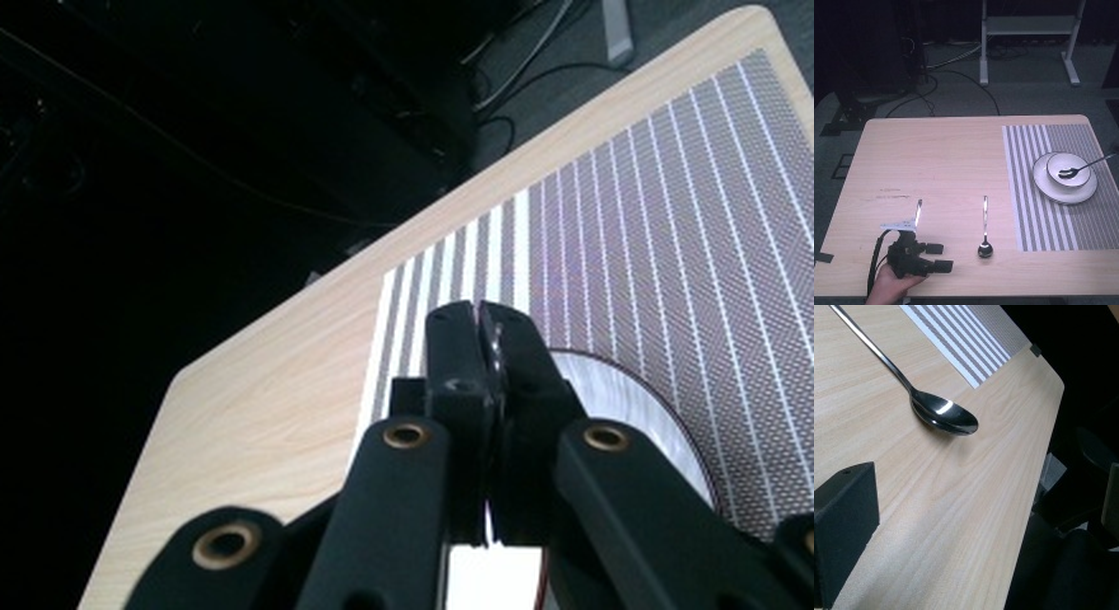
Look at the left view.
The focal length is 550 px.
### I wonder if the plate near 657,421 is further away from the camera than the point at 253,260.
No.

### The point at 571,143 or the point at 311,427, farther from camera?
The point at 311,427.

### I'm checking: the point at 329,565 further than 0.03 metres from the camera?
Yes.

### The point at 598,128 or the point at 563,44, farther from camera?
The point at 563,44.

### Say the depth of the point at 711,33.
0.321 metres.

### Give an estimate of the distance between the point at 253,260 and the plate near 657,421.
1.648 metres.

